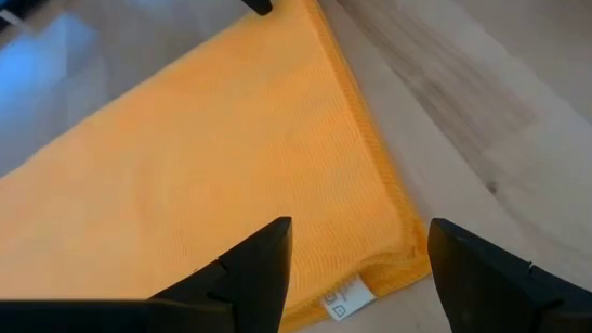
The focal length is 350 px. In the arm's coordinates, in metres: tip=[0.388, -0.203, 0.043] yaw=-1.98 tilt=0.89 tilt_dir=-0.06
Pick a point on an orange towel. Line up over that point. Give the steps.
Orange towel: pixel (235, 144)
Spot straight below the gripper: (395, 264)
Error right in the image ≈ -0.091 m
Error up in the image ≈ 0.079 m
Image right, in the arm's axes = (cos(yaw), sin(yaw)) = (cos(-1.98), sin(-1.98)) = (-0.398, -0.917)
Image up, in the arm's axes = (-sin(yaw), cos(yaw)) = (0.917, -0.398)
Move = error right · image right + error up · image up = -0.091 · (-0.398, -0.917) + 0.079 · (0.917, -0.398) = (0.109, 0.052) m
Target = tip + move = (0.388, -0.203) + (0.109, 0.052) = (0.497, -0.151) m
Distance to move = √(0.109² + 0.052²) = 0.121 m
Lined up before moving (within 0.02 m)? 0.121 ≥ 0.02, so no
